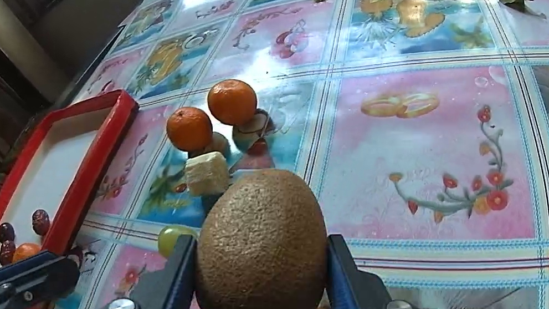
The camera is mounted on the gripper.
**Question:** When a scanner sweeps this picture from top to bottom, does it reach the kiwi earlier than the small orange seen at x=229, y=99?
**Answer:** no

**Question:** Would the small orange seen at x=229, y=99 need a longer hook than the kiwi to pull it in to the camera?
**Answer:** yes

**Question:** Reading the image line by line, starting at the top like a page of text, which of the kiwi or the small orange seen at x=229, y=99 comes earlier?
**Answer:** the small orange

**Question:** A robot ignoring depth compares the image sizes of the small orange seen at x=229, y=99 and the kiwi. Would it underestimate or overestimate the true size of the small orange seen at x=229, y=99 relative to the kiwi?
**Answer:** underestimate

